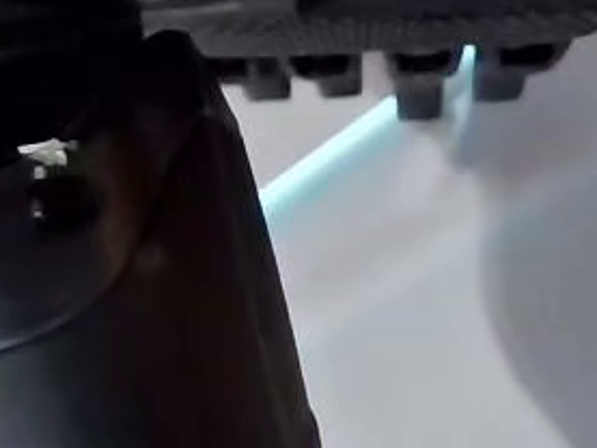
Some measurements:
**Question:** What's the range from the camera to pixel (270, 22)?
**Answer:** Estimated at 80 millimetres.

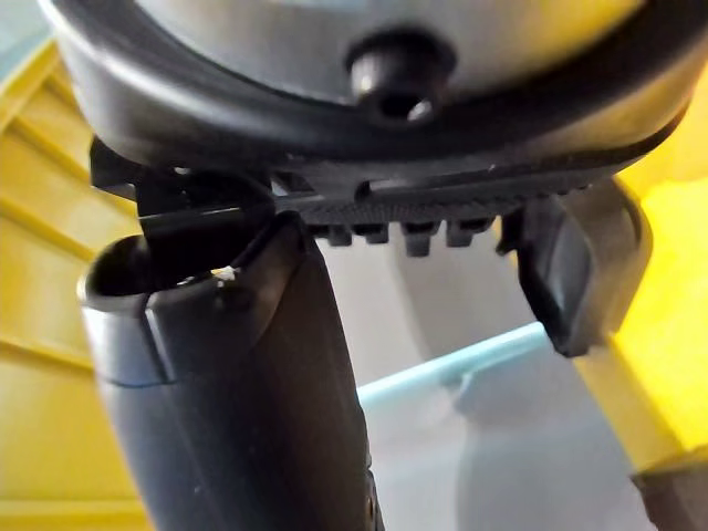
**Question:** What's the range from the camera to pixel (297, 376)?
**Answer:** Estimated at 65 millimetres.

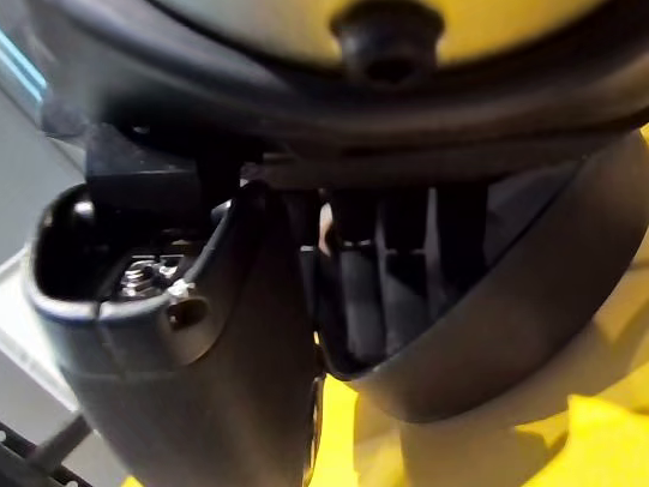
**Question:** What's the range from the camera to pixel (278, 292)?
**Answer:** Estimated at 67 millimetres.

